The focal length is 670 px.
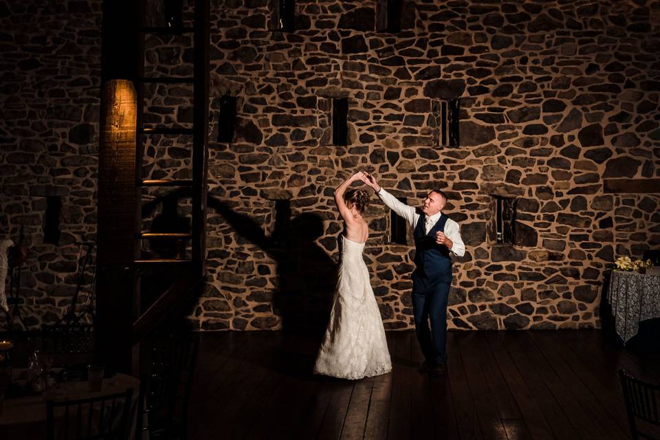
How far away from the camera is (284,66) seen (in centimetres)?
838

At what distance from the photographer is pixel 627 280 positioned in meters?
7.20

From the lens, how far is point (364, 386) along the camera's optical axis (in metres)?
5.68

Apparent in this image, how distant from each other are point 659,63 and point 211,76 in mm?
5512

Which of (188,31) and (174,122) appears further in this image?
(174,122)

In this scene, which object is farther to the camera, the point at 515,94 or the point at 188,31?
the point at 515,94

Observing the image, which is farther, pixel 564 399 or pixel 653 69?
pixel 653 69

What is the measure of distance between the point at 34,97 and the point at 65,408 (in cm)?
655

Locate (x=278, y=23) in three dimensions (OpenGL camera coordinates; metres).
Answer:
(-0.65, 2.46, -8.37)

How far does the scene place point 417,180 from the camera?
327 inches

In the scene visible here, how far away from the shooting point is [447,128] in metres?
8.35

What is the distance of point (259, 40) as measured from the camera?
837 cm

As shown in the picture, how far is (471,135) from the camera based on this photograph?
8.30 m

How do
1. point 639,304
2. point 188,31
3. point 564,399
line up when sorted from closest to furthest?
point 188,31
point 564,399
point 639,304

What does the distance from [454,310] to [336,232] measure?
1.73 m

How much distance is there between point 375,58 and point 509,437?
205 inches

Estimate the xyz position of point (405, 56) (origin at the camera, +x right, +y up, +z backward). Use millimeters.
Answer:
(937, 2041, -8352)

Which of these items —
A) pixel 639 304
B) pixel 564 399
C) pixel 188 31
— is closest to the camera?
pixel 188 31

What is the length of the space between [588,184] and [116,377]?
643 centimetres

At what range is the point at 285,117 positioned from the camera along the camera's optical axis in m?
8.37

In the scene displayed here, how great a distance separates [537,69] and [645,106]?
1.38 meters

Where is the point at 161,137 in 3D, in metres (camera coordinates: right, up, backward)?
(-2.09, 1.02, -8.31)

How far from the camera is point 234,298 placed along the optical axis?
8.34 metres
